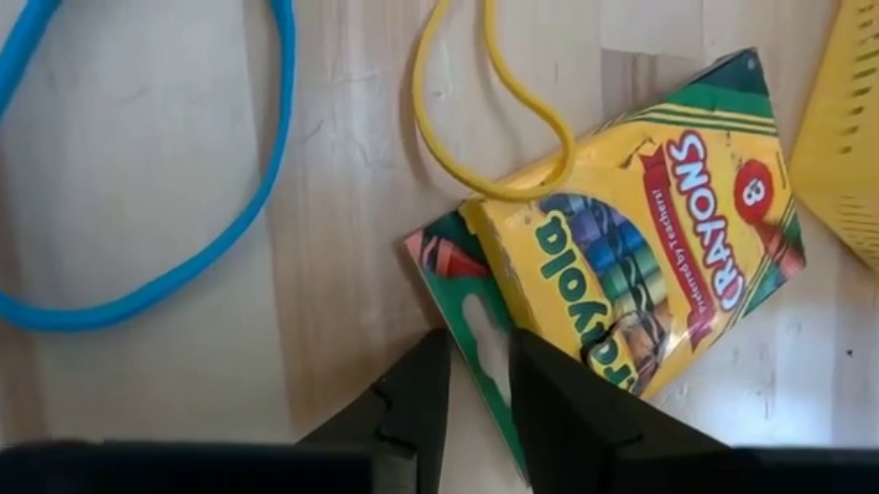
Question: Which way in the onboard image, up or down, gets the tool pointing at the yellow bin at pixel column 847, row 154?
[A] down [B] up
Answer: [B] up

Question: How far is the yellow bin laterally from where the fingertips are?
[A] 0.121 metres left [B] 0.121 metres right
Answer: [B] 0.121 metres right

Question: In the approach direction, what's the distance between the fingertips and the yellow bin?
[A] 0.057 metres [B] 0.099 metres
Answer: [A] 0.057 metres

